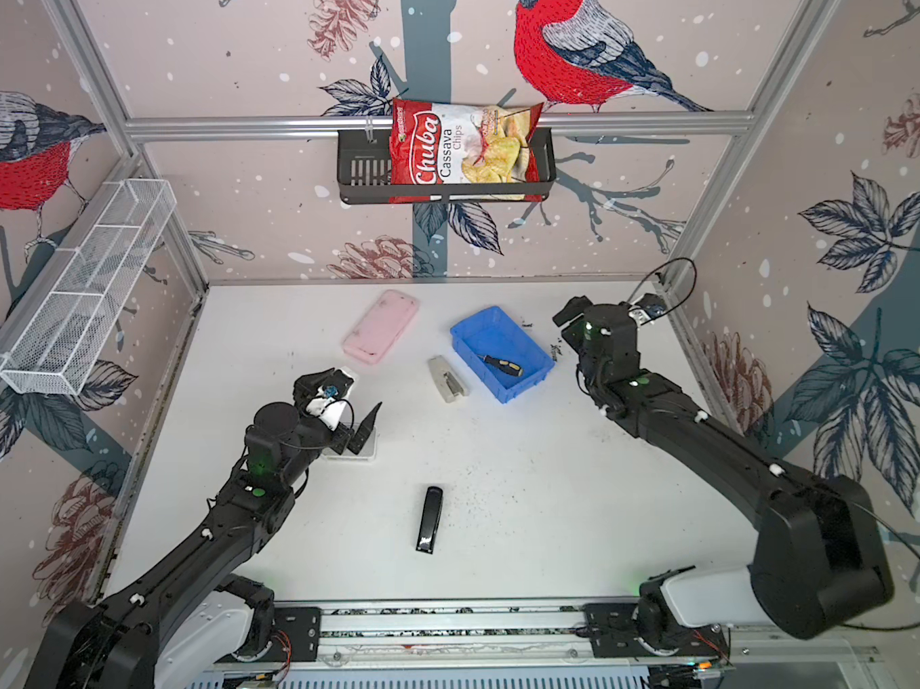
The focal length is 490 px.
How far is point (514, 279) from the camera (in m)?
1.262
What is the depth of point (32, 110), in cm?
75.0
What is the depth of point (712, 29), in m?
0.840
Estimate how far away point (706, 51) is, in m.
0.871
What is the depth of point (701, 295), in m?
1.145
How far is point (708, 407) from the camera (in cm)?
101.6
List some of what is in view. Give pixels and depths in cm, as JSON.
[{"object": "black yellow handled screwdriver", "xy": [512, 368], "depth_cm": 103.6}, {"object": "pink phone case", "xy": [378, 324], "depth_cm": 113.1}, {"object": "aluminium base rail", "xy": [552, 633], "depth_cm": 76.0}, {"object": "white wire mesh shelf", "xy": [64, 339], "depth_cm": 72.5}, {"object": "red cassava chips bag", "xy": [434, 142], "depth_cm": 89.1}, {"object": "black stapler", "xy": [426, 538], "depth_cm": 81.0}]
